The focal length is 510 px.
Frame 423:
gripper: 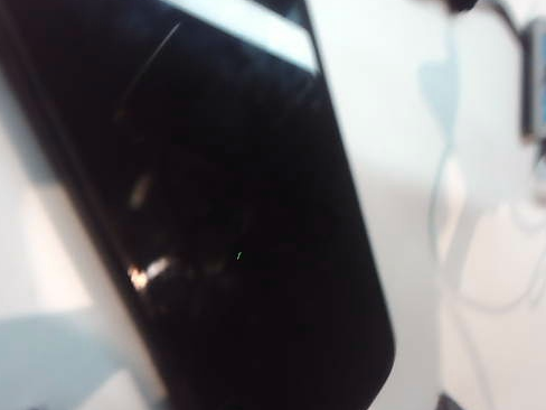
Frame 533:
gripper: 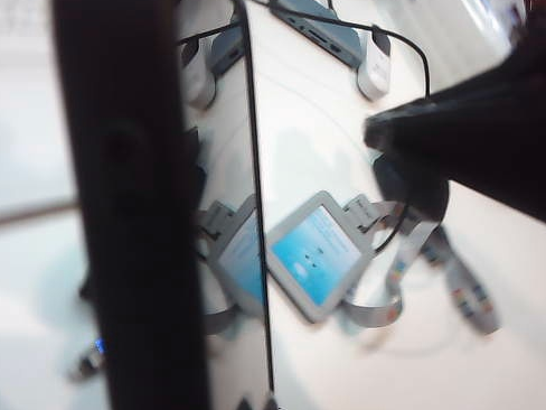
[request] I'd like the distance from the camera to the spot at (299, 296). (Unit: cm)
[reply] 32.6 centimetres.
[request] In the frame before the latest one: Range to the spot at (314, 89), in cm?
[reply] 14.4 centimetres.
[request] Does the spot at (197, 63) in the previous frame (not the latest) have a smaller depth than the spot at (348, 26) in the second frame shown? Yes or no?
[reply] Yes.
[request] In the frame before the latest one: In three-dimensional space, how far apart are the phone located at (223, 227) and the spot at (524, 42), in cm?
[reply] 24.2 centimetres.
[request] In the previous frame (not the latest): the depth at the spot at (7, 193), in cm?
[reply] 9.6 centimetres.
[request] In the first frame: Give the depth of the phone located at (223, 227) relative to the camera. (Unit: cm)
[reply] 12.2 centimetres.
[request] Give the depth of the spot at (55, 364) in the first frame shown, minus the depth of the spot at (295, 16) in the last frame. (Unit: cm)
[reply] -41.3 centimetres.
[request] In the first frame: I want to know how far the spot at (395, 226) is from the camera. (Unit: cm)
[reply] 19.9 centimetres.
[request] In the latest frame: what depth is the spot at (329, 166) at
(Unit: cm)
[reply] 43.7 centimetres.
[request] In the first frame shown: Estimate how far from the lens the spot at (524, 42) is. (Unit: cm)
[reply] 28.4 centimetres.
